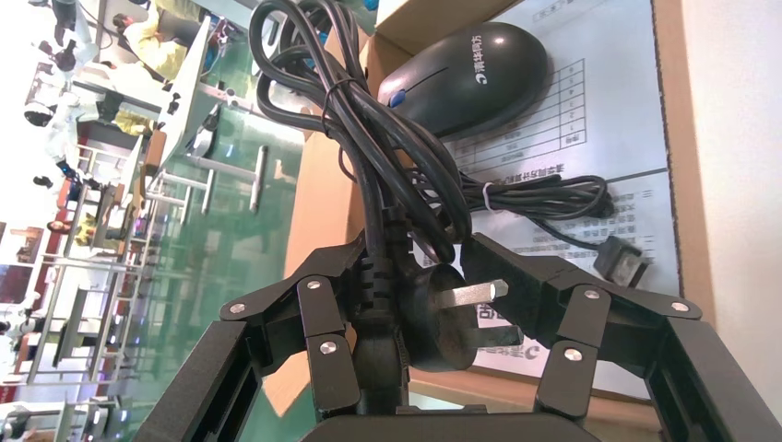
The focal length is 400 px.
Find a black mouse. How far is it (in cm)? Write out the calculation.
Position in the image: (465, 87)
Edge pixels: (441, 40), (492, 127)
Size in pixels = √((492 - 441)² + (127 - 40)²) = 101 px
Real size ≈ 5.7 cm
Depth = focal length · real size / size in pixels = 400 · 5.7 / 101 = 22.6 cm
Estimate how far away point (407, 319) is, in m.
0.119
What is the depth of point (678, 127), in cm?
17.2
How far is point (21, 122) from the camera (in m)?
3.519
